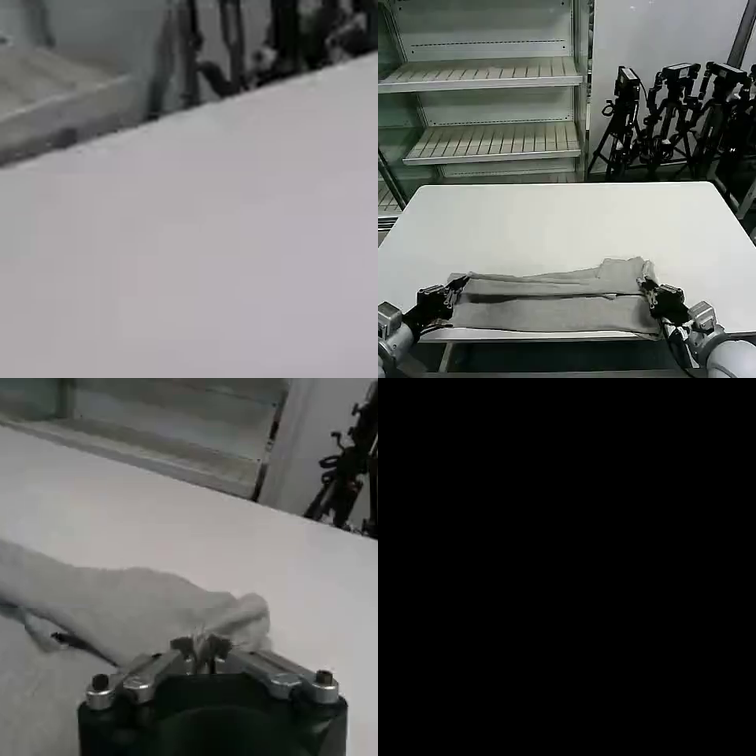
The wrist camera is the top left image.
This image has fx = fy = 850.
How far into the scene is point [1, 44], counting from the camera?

135.8 cm

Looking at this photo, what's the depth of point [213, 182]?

56.9 cm

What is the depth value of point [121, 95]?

107.0 cm

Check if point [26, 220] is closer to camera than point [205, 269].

nope

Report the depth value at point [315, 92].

70.3 cm

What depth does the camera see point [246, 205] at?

52.7 cm

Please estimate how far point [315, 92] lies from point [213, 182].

17.5 cm

